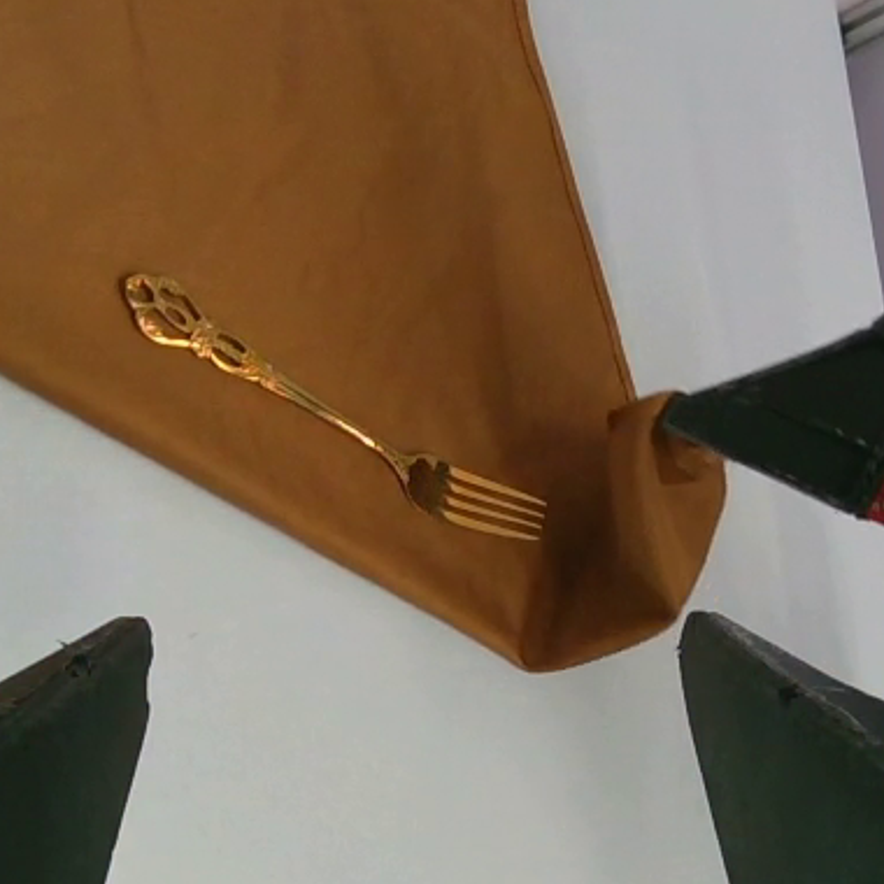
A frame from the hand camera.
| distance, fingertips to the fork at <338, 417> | 23.9 cm |
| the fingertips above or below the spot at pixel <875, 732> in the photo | above |
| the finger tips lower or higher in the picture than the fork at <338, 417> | lower |
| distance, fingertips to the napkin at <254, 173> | 27.9 cm |
